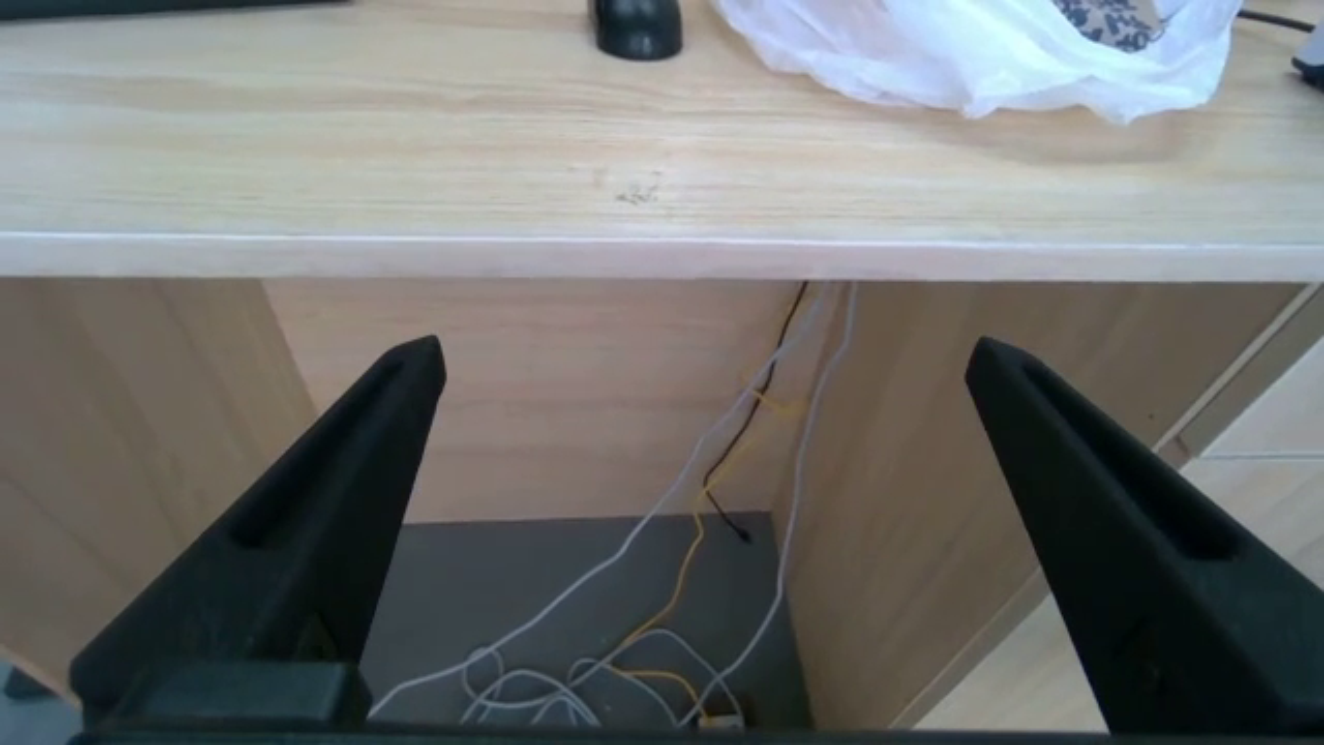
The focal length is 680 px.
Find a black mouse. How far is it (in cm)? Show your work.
Pixel: (654, 38)
Edges: (596, 30), (681, 30)
Size in the image = 681 - 596 = 85 px
Real size ~ 4.8 cm
Depth = focal length * real size / size in the image = 680 * 4.8 / 85 = 38.4 cm
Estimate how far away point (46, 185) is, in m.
0.262
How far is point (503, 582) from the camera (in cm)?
114.5
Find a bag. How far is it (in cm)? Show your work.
Pixel: (973, 54)
Edges: (766, 62), (1223, 62)
Size in the image = 1223 - 766 = 457 px
Real size ~ 23.0 cm
Depth = focal length * real size / size in the image = 680 * 23.0 / 457 = 34.2 cm
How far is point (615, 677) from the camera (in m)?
1.064
